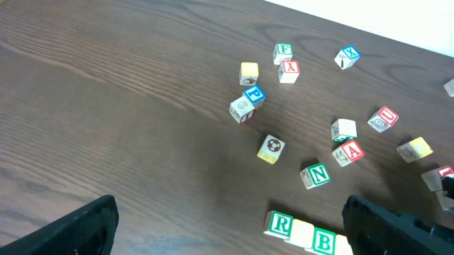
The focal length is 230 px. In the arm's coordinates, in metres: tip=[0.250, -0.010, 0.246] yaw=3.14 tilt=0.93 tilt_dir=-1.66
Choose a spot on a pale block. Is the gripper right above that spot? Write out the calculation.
Pale block: pixel (250, 67)
Spot straight below the gripper: (206, 233)
Error right in the picture ≈ 0.064 m
Error up in the picture ≈ 0.274 m
Picture right, in the arm's axes = (cos(yaw), sin(yaw)) = (cos(3.14), sin(3.14)) = (-1.000, 0.002)
Picture up, in the arm's axes = (-sin(yaw), cos(yaw)) = (-0.002, -1.000)
Move = error right · picture right + error up · picture up = 0.064 · (-1.000, 0.002) + 0.274 · (-0.002, -1.000) = (-0.065, -0.274) m
Target = tip + move = (0.250, -0.010) + (-0.065, -0.274) = (0.185, -0.284) m
Length of the move = √((-0.065)² + (-0.274)²) = 0.282 m
Lined up (within 0.02 m)? 0.282 ≥ 0.02, so no
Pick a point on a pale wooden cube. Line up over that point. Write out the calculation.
Pale wooden cube: pixel (273, 145)
Spot straight below the gripper: (206, 233)
Error right in the picture ≈ 0.095 m
Error up in the picture ≈ 0.123 m
Picture right, in the arm's axes = (cos(yaw), sin(yaw)) = (cos(3.14), sin(3.14)) = (-1.000, 0.002)
Picture up, in the arm's axes = (-sin(yaw), cos(yaw)) = (-0.002, -1.000)
Move = error right · picture right + error up · picture up = 0.095 · (-1.000, 0.002) + 0.123 · (-0.002, -1.000) = (-0.095, -0.123) m
Target = tip + move = (0.250, -0.010) + (-0.095, -0.123) = (0.155, -0.133) m
Length of the move = √((-0.095)² + (-0.123)²) = 0.155 m
Lined up before the move (within 0.02 m)? 0.155 ≥ 0.02, so no
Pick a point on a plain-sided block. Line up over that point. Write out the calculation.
Plain-sided block: pixel (342, 127)
Spot straight below the gripper: (206, 233)
Error right in the picture ≈ 0.217 m
Error up in the picture ≈ 0.162 m
Picture right, in the arm's axes = (cos(yaw), sin(yaw)) = (cos(3.14), sin(3.14)) = (-1.000, 0.002)
Picture up, in the arm's axes = (-sin(yaw), cos(yaw)) = (-0.002, -1.000)
Move = error right · picture right + error up · picture up = 0.217 · (-1.000, 0.002) + 0.162 · (-0.002, -1.000) = (-0.217, -0.162) m
Target = tip + move = (0.250, -0.010) + (-0.217, -0.162) = (0.033, -0.172) m
Length of the move = √((-0.217)² + (-0.162)²) = 0.271 m
Lined up before the move (within 0.02 m)? 0.271 ≥ 0.02, so no
